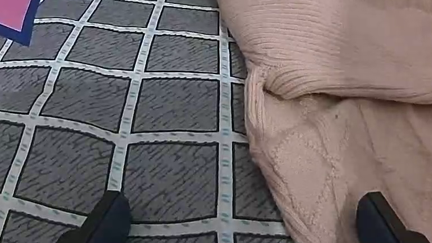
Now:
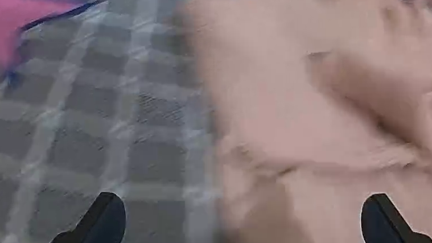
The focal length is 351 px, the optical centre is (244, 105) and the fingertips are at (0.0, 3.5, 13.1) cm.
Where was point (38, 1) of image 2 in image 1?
out of view
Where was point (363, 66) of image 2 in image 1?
[405, 8]
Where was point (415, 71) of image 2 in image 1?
out of view
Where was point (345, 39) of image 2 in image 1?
out of view
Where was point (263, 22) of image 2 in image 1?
out of view
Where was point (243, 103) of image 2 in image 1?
[271, 41]
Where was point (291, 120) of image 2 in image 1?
[326, 58]
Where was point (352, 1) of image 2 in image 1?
out of view
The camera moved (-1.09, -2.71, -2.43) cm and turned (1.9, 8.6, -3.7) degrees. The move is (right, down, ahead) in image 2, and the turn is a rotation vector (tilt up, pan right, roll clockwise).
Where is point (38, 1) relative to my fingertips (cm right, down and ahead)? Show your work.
Match in image 1: out of view, so can't triangulate
Depth ≈ 24.6 cm
Right of the camera ≈ -17.1 cm
Down from the camera ≈ -8.6 cm
Offset = (right, down, depth) − fingertips = (-17.1, -8.6, 24.6) − (0.0, 3.5, 13.1) = (-17.1, -12.1, 11.5) cm
If I closed now, would that point be between the fingertips? no
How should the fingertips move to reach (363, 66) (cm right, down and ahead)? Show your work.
Match in image 1: (405, 8)
Lens distortion: too large to triangulate
Depth ≈ 23.5 cm
Right of the camera ≈ 8.3 cm
Down from the camera ≈ -2.7 cm
Offset = (right, down, depth) − fingertips = (8.3, -2.7, 23.5) − (0.0, 3.5, 13.1) = (8.3, -6.2, 10.4) cm
If I closed now, would that point be between the fingertips? no
